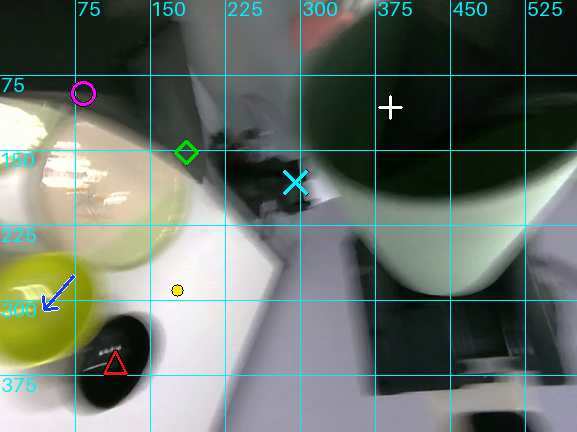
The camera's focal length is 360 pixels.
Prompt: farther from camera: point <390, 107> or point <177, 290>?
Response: Point <177, 290>

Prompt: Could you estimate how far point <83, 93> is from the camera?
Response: 0.057 m

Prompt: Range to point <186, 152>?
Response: 0.113 m

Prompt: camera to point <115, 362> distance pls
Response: 0.449 m

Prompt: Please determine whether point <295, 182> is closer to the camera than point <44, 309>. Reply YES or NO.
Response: NO

